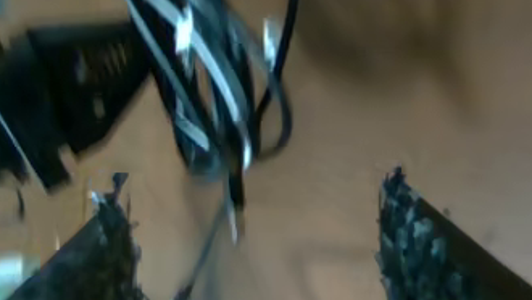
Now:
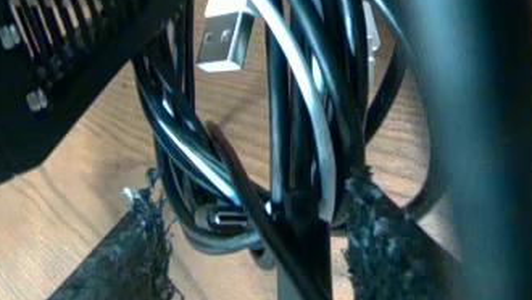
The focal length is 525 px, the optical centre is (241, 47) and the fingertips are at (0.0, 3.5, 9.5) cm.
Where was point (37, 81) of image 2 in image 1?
[99, 98]
